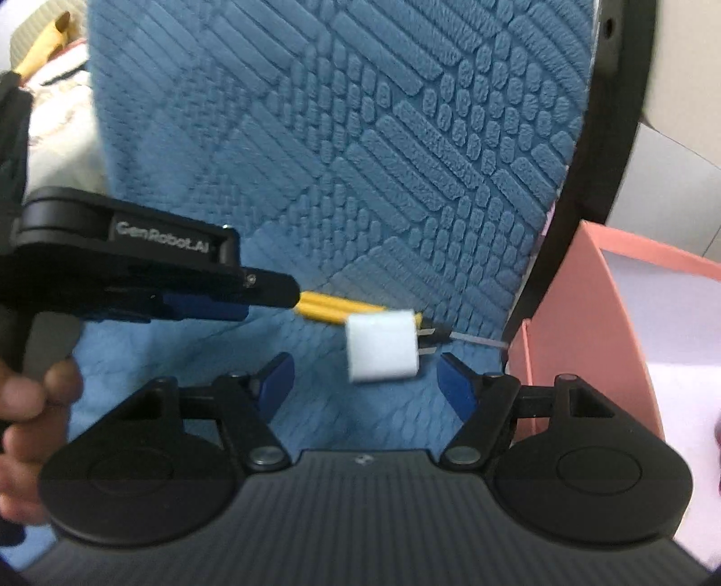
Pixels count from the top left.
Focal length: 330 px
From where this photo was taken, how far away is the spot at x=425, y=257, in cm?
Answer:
23.6 centimetres.
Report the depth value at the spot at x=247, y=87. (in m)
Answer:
About 0.187 metres.
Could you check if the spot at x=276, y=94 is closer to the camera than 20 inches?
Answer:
yes
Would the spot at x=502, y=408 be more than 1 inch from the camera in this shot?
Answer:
yes
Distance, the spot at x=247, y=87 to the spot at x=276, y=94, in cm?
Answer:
Roughly 2.5 centimetres in a straight line.
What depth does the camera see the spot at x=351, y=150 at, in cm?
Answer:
It's about 20.2 centimetres away.
